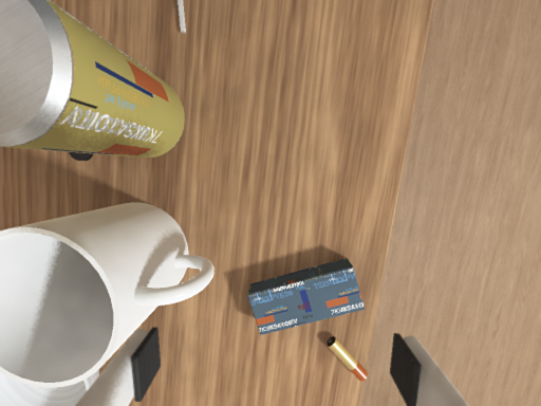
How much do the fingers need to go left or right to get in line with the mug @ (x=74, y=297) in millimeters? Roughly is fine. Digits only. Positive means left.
160
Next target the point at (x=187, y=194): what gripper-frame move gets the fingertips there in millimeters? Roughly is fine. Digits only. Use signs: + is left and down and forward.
(78, -34, 143)
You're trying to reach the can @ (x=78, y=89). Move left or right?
left
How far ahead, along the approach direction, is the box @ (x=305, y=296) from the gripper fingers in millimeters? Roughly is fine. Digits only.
115
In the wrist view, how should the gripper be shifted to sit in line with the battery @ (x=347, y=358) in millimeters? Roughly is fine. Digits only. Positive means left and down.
(-63, 109)
